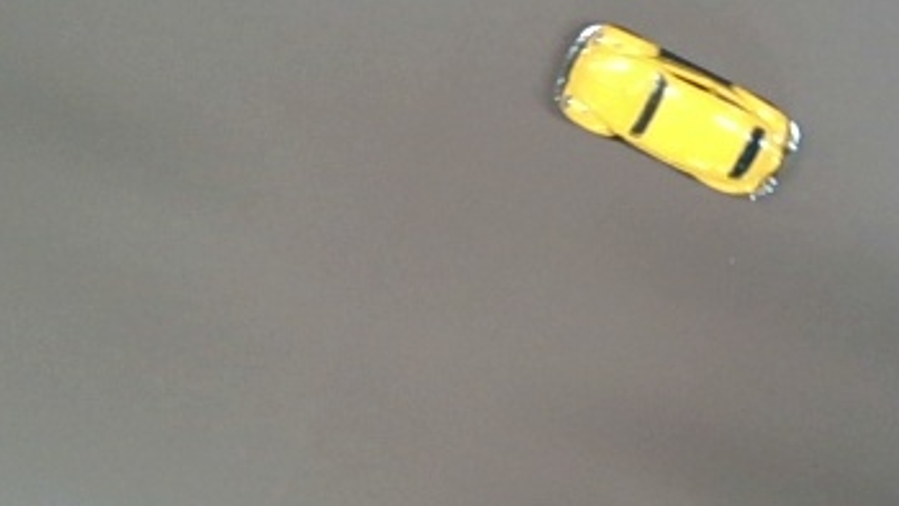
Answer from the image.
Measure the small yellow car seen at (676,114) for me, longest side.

approximately 11.1 centimeters

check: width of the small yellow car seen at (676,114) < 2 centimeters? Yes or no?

no

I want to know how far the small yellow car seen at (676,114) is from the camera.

approximately 43.9 centimeters

